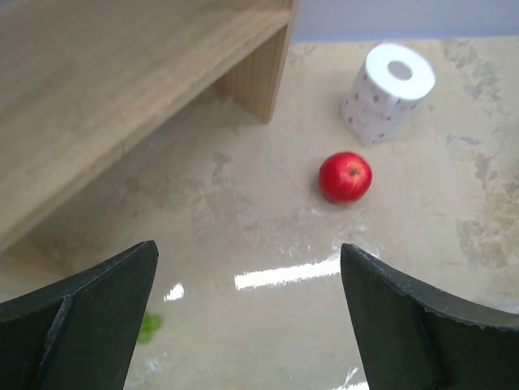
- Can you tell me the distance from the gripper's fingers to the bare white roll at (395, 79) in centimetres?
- 42.2 cm
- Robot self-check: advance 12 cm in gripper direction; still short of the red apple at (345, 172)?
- Yes
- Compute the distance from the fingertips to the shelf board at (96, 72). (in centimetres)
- 24.3 cm
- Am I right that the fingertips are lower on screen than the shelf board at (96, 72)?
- Yes
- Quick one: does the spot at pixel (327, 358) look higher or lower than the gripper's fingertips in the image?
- Lower
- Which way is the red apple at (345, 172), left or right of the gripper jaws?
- Right
